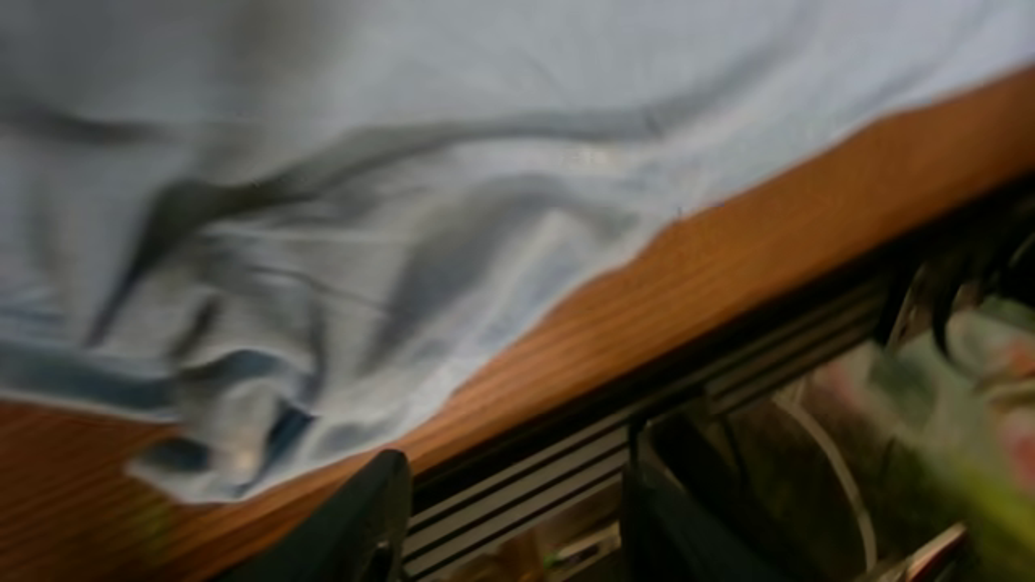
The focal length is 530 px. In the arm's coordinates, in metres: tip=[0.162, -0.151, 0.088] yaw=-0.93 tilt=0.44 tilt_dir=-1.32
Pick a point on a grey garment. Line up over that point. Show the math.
Grey garment: at (321, 180)
Going straight down, the gripper lands at: (393, 228)
Gap right in the picture ≈ -0.019 m
Gap up in the picture ≈ 0.021 m
Picture right, in the arm's axes = (cos(yaw), sin(yaw)) = (cos(-0.93), sin(-0.93)) = (0.598, -0.802)
Picture up, in the arm's axes = (-sin(yaw), cos(yaw)) = (0.802, 0.598)
Move = gap right × picture right + gap up × picture up = -0.019 × (0.598, -0.802) + 0.021 × (0.802, 0.598) = (0.005, 0.028) m
New position = tip + move = (0.162, -0.151) + (0.005, 0.028) = (0.167, -0.123) m
Length of the move = √(0.005² + 0.028²) = 0.028 m
Already lined up (within 0.02 m)? 0.028 ≥ 0.02, so no
